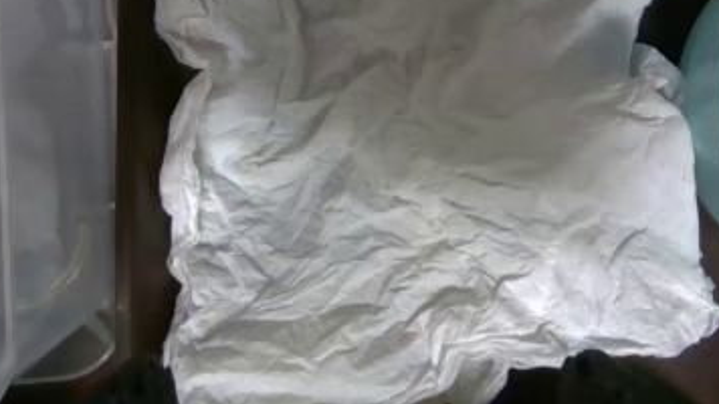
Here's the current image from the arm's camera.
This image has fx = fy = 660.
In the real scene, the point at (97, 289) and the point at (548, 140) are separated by 0.13 m, point to point.
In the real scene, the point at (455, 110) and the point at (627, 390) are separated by 0.09 m, point to point.
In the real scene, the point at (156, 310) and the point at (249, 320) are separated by 0.03 m, point to point.
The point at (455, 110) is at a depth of 0.16 m.
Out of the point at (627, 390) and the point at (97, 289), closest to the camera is the point at (627, 390).
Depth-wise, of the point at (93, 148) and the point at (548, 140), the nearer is the point at (548, 140).
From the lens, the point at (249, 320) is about 0.18 m away.
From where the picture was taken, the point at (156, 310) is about 0.19 m away.
